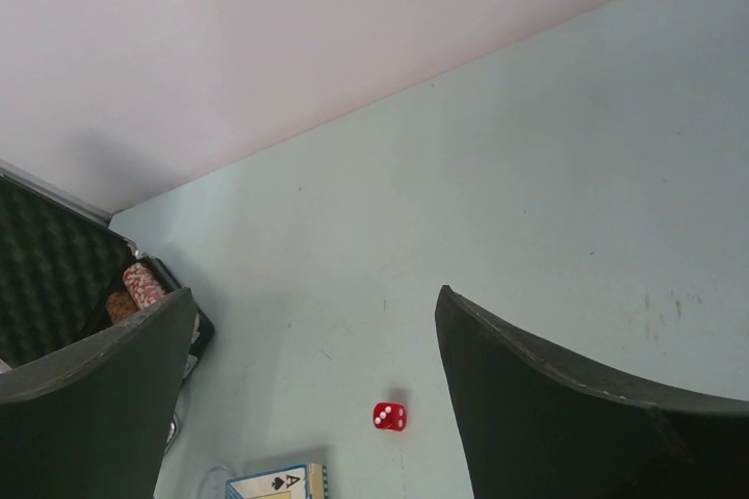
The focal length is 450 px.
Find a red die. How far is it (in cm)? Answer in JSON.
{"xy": [389, 413], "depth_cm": 30.9}
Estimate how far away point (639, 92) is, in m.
0.31
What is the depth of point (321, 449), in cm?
34.8
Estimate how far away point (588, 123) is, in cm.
32.2
